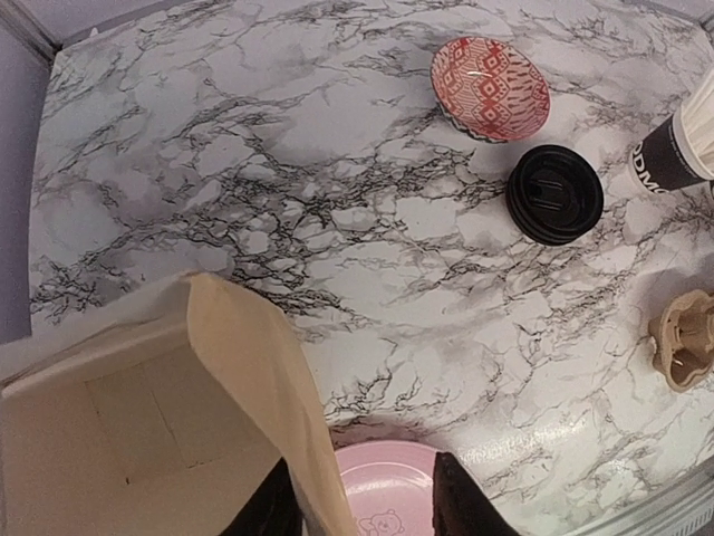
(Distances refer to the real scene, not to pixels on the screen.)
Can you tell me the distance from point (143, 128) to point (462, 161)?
13.32 inches

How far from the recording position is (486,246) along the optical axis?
33.9 cm

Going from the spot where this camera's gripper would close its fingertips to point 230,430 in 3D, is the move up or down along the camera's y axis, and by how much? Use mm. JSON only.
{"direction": "down", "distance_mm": 80}

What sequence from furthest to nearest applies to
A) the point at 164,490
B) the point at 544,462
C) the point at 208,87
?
the point at 208,87
the point at 544,462
the point at 164,490

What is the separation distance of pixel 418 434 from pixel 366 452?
0.053m

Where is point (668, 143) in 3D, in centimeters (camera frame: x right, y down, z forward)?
(30.7, -13.3, 27.7)

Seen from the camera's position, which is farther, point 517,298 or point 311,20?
point 311,20

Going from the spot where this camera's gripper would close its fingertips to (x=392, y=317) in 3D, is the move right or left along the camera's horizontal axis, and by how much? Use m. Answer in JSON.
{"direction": "right", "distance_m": 0.024}

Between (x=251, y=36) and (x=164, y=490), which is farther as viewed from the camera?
(x=251, y=36)

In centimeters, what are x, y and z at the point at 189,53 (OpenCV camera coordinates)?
(-20.2, -25.7, 35.1)

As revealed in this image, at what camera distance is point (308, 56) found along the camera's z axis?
35.5 cm

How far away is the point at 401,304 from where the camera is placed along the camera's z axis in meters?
0.330

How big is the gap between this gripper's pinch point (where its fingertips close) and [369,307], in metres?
0.238

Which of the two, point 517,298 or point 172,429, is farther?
point 517,298

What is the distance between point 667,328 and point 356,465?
374mm

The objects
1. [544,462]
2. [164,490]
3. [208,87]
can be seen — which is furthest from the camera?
[208,87]

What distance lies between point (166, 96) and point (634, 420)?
63.1 cm

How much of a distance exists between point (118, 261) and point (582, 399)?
490 mm

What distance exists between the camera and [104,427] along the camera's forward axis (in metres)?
0.279

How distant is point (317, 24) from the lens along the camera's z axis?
1.182 feet

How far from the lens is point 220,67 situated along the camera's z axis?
0.350 meters

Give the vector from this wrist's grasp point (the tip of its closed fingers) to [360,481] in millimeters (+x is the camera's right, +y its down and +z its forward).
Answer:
(-4, 132, 212)

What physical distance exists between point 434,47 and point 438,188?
6.78 inches

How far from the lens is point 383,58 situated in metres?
0.358

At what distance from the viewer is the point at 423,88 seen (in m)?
0.355

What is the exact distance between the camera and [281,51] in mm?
354

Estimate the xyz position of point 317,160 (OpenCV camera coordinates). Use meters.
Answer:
(-0.044, -0.108, 0.342)
